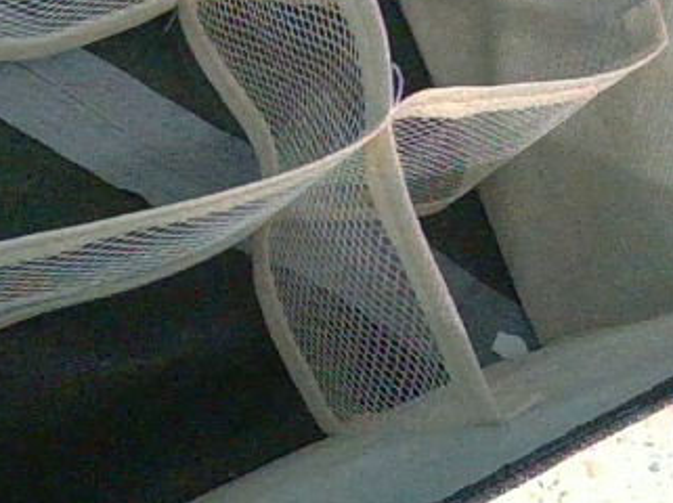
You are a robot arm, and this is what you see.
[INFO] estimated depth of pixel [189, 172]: 21cm
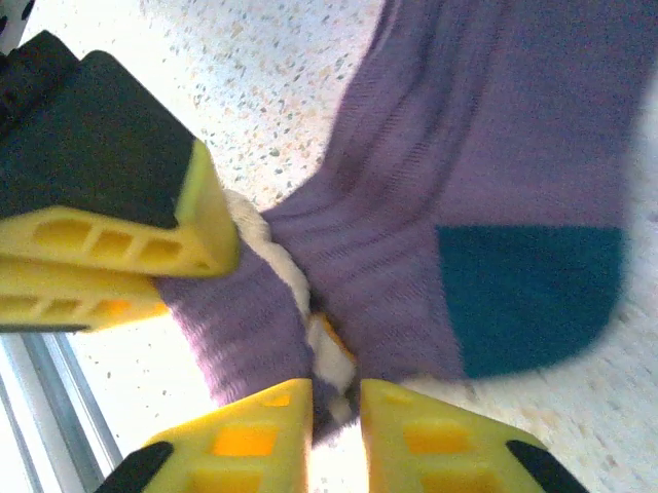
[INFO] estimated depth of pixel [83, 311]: 11cm
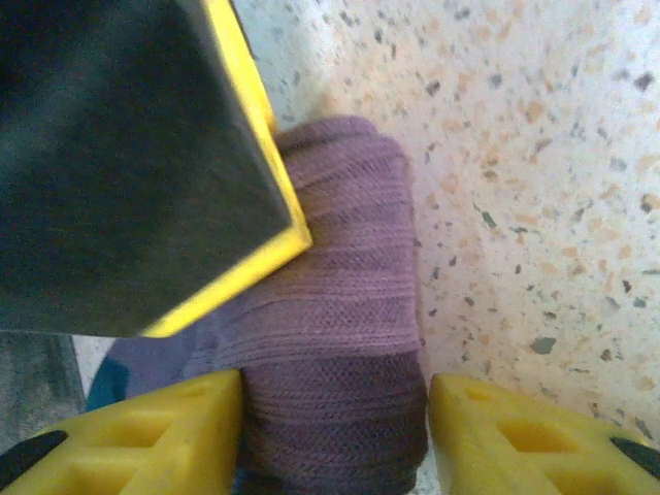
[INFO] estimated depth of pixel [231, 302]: 10cm
